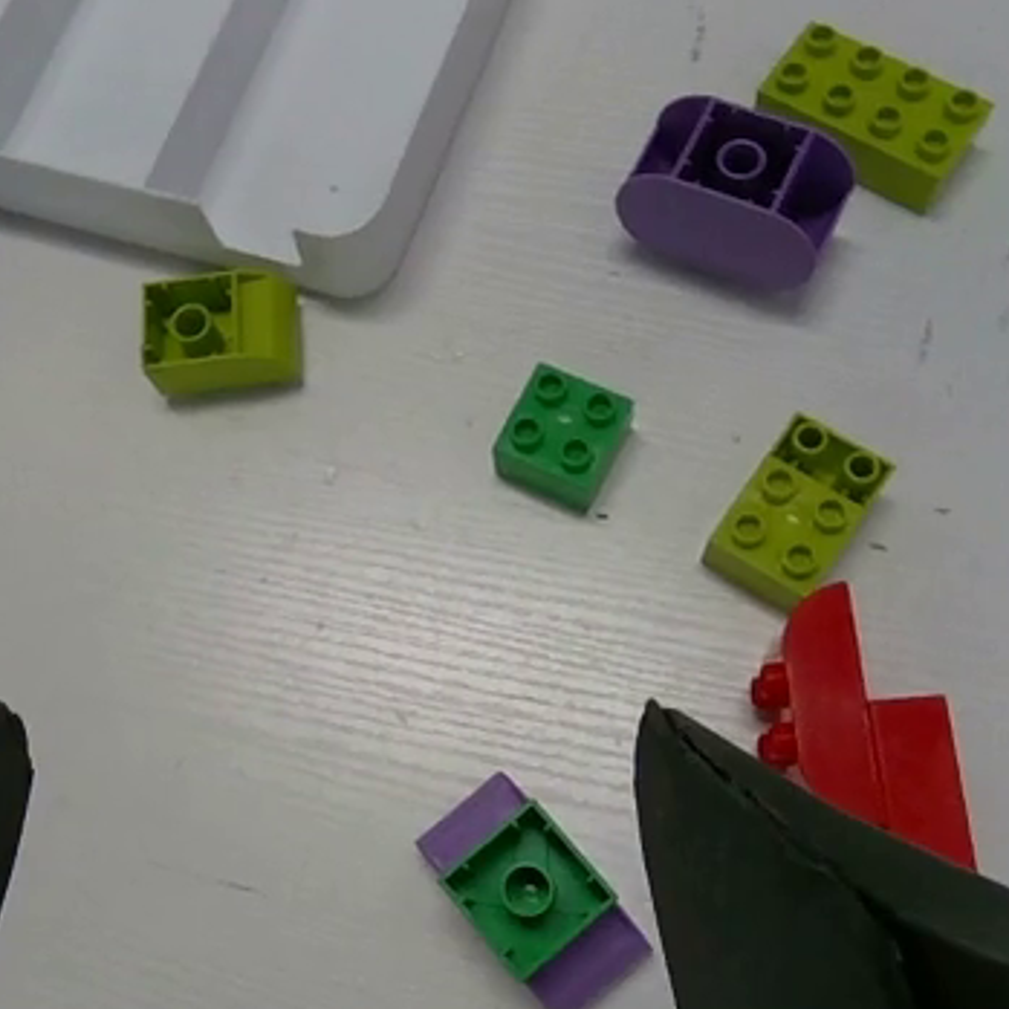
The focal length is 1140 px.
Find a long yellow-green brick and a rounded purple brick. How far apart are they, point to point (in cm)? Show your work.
Long yellow-green brick: at (868, 114), depth ≈ 34.7 cm
Rounded purple brick: at (738, 186), depth ≈ 32.6 cm
Difference in the image plane ≈ 5.7 cm
Depth difference = 34.7 − 32.6 = 2.1 cm
Total distance = √(difference in the image plane² + depth difference²) = √(5.7² + 2.1²) = 6.1 cm
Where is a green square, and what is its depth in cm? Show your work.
Location: (565, 435)
Edges: (538, 493), (588, 379)
Apparent span = √((588 − 538)² + (493 − 379)²) = 124 px
Actual span ≈ 3.7 cm
Depth = focal length × actual span / apparent span = 1140 × 3.7 / 124 = 34.0 cm
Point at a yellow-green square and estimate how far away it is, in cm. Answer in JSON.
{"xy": [802, 504], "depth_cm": 31.7}
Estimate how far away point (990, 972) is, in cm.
6.7
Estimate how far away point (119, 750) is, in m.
0.347
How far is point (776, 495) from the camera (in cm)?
31.5
